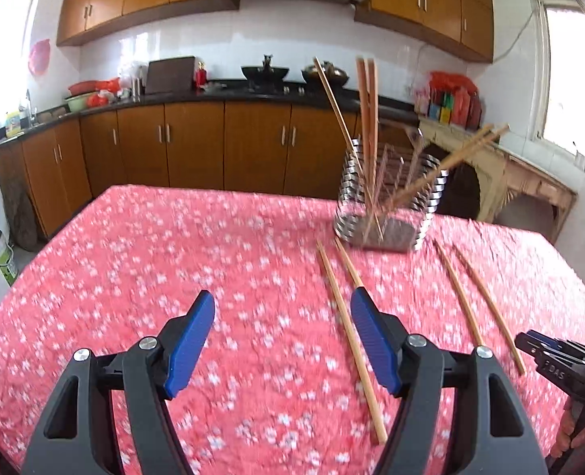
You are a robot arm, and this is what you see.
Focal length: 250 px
What is the distance between the camera and point (492, 168)? Use mm. Just the number. -> 663
Work out which of point (199, 98) and point (135, 211) is closer to the camera. -> point (135, 211)
Camera-to-point (128, 123) range? Use mm. Just the number. -> 1169
For my depth test, please say which of point (324, 432) and point (294, 75) is the farther object. -> point (294, 75)
How far would I have to move to get from point (324, 432) to point (199, 98) in a straight line? Use mm. Just the number. -> 1457
What distance is point (311, 160) from the camera at? Use mm. Just the number. -> 1384
Calculate the distance from point (492, 168) to point (311, 160). Use mm. Just the number. -> 973
What is the distance between point (294, 75) and point (135, 211), measured point to point? Use mm. Just the number. -> 1683
